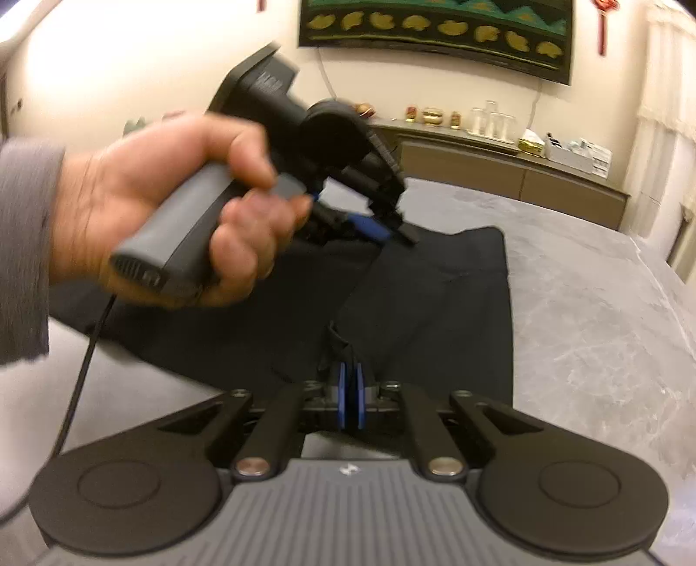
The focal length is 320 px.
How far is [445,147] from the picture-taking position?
1.320m

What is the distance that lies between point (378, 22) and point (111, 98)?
7.670 ft

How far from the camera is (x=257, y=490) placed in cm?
5.1

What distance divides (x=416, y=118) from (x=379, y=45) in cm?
45.9

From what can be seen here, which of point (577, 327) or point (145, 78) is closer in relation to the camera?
point (577, 327)

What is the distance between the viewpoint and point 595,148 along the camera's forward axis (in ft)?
4.132

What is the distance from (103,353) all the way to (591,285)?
0.474m

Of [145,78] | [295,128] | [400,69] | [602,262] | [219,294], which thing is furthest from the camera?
[145,78]

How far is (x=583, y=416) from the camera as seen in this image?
0.549 ft

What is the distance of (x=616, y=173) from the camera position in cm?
128.3

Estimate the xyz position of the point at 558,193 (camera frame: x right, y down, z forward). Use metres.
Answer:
(0.971, -0.488, 1.237)

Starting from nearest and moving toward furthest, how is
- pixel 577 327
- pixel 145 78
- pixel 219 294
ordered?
pixel 219 294 → pixel 577 327 → pixel 145 78

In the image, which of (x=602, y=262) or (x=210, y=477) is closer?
(x=210, y=477)

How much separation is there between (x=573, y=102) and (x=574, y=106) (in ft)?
0.085

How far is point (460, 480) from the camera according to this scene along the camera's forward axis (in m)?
0.054

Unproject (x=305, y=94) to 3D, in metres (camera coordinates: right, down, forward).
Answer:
(-0.254, -1.200, 1.643)

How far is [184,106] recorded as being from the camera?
1.851m

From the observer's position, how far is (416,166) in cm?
139.4

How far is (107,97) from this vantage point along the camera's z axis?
6.139 feet

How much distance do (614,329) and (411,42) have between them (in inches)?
65.03

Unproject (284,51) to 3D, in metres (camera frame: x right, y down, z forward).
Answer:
(-0.376, -1.461, 1.500)

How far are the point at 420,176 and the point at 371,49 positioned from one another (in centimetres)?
81.3

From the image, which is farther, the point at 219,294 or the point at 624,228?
the point at 624,228
